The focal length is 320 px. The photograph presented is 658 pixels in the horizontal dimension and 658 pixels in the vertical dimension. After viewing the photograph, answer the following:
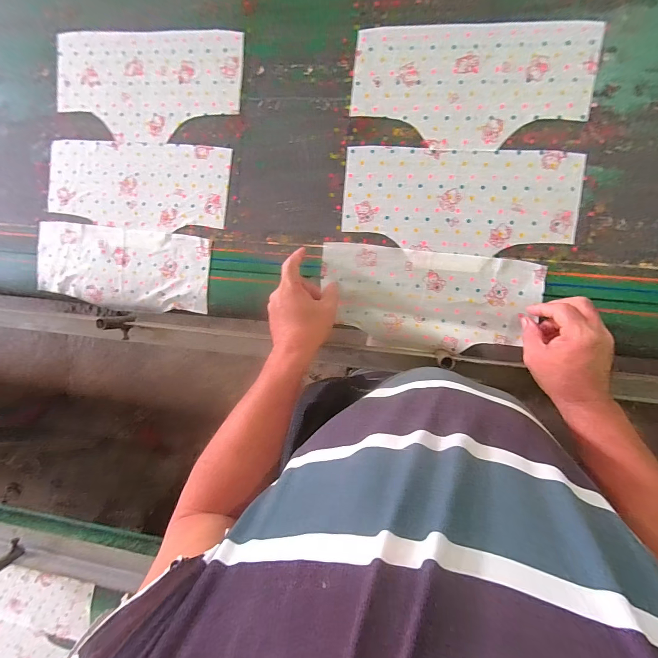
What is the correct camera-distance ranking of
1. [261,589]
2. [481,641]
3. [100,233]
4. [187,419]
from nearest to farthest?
[481,641]
[261,589]
[100,233]
[187,419]

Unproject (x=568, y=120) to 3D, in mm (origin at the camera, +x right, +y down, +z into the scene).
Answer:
(326, -284, 432)

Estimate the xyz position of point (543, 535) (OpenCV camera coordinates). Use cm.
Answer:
(14.6, 14.1, 21.5)

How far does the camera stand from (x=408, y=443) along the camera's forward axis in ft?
0.912

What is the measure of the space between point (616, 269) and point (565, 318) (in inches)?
5.53

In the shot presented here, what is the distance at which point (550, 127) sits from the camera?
1.432ft

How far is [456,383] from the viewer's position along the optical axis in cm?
37.4

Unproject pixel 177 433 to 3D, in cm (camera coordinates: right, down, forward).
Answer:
(-75.6, 51.7, 157.4)

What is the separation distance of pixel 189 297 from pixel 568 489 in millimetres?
545

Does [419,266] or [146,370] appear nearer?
[419,266]

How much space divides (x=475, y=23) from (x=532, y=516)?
60.8 centimetres

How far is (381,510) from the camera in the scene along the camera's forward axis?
0.714 feet

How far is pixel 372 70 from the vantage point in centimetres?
46.7

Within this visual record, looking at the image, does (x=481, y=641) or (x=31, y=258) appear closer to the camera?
(x=481, y=641)

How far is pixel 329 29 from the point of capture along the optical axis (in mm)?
476

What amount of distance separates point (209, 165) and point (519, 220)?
480 mm

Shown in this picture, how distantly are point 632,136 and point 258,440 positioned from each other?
633 millimetres

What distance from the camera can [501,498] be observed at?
238 mm

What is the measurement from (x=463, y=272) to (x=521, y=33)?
33.0cm

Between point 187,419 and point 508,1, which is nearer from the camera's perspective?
point 508,1

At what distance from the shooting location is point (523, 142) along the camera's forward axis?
1.446 ft

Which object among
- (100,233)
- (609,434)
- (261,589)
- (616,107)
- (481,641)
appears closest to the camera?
(481,641)

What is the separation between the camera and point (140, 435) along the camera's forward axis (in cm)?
163.7
